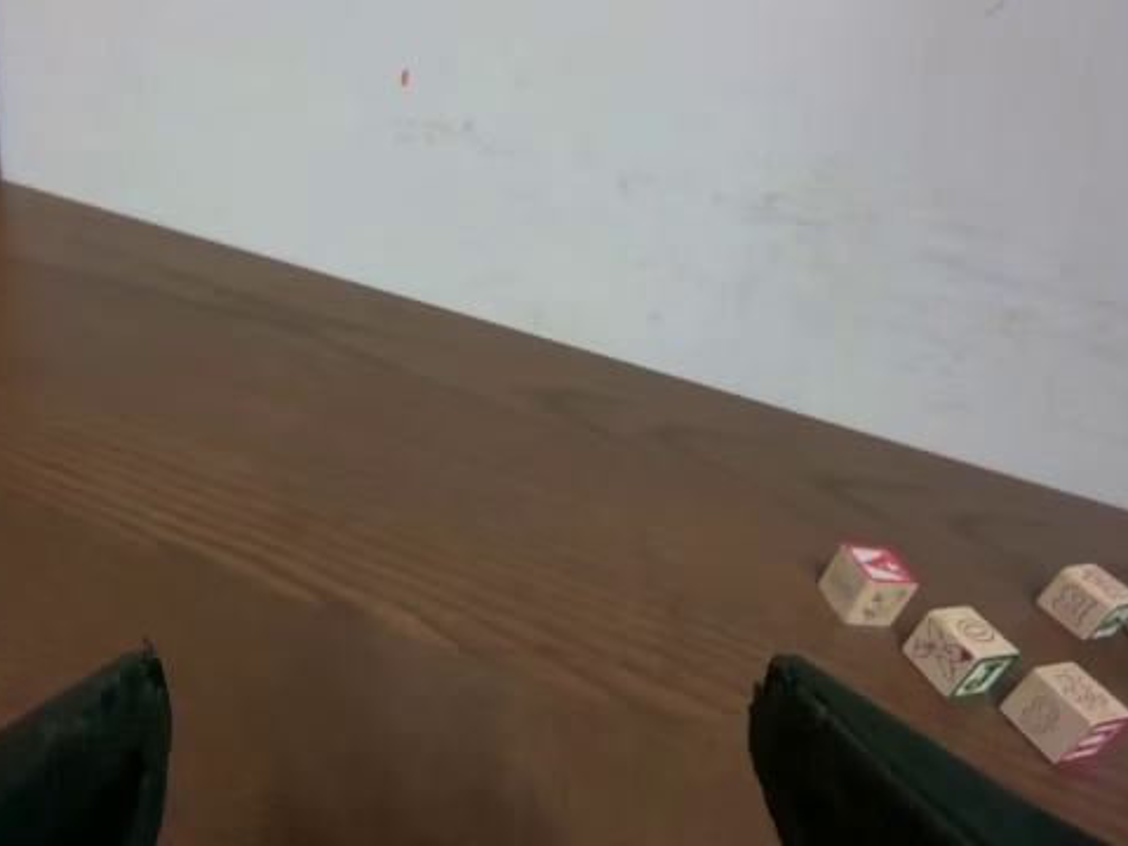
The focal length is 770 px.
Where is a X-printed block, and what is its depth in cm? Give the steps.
Location: (868, 586)
Opposite edges: (836, 555), (896, 615)
Apparent size = sqrt((896 - 836)**2 + (615 - 555)**2) = 85 px
Actual size ~ 4.1 cm
Distance from the camera = focal length * actual size / apparent size = 770 * 4.1 / 85 = 37.1 cm
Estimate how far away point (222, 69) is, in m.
0.572
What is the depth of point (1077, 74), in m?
0.456
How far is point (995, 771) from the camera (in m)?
0.328
